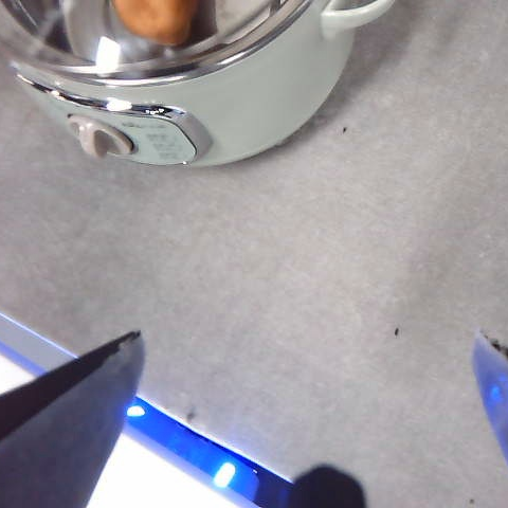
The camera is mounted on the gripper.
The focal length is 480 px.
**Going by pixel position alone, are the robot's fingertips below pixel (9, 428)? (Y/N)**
N.

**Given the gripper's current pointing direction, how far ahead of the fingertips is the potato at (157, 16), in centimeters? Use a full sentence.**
Only counting the approach direction, the potato at (157, 16) is forward of the fingertip plane by 21.4cm.

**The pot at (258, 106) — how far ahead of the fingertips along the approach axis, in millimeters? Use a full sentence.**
The approach depth from the fingertips to the pot at (258, 106) is about 201mm.

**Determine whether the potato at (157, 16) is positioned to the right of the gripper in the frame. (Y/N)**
N

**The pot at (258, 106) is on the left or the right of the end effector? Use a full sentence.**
Horizontally, the pot at (258, 106) is offset from the gripper to the left.

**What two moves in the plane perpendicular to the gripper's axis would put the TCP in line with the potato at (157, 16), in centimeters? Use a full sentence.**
The in-plane displacement from the gripper axis to the potato at (157, 16) amounts to 9.9cm left and 10.1cm up.

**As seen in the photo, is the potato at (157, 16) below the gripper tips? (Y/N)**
N.

